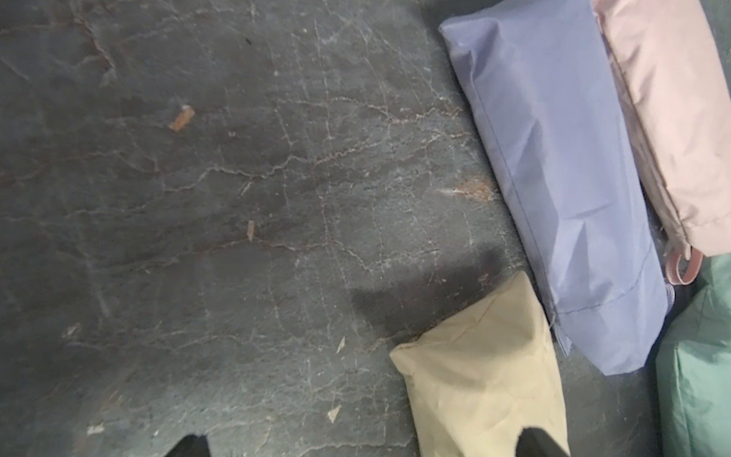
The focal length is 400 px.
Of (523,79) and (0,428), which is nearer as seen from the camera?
(0,428)

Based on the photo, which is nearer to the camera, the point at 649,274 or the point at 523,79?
the point at 523,79

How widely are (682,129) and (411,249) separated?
0.528 feet

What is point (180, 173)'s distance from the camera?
12.5 cm

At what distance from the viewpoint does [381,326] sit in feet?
0.533

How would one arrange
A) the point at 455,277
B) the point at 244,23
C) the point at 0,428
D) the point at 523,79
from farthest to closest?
the point at 455,277
the point at 523,79
the point at 244,23
the point at 0,428

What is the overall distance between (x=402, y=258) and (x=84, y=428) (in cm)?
11.9

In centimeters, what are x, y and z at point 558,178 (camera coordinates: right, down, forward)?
(8.0, -1.9, 16.7)

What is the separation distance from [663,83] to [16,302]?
0.900 feet

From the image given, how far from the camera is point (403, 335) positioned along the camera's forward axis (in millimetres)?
168

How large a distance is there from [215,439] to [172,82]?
0.356ft

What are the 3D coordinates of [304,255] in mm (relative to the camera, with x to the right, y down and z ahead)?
(-22, 9, 146)

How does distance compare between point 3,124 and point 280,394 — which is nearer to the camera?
point 3,124

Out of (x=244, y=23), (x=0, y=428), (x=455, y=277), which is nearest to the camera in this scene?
(x=0, y=428)

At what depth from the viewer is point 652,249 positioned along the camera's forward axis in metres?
0.200

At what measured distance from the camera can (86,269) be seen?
113 mm

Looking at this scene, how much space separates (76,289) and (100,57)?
0.063 metres

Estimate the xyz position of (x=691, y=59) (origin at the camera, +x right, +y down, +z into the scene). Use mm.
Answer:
(163, -79, 204)

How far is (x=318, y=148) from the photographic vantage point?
149 millimetres

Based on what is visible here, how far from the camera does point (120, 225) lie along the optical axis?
4.63 inches

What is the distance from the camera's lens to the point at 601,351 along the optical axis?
18.6 centimetres

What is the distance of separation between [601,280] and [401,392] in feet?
0.325

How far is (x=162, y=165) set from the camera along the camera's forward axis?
0.403 ft
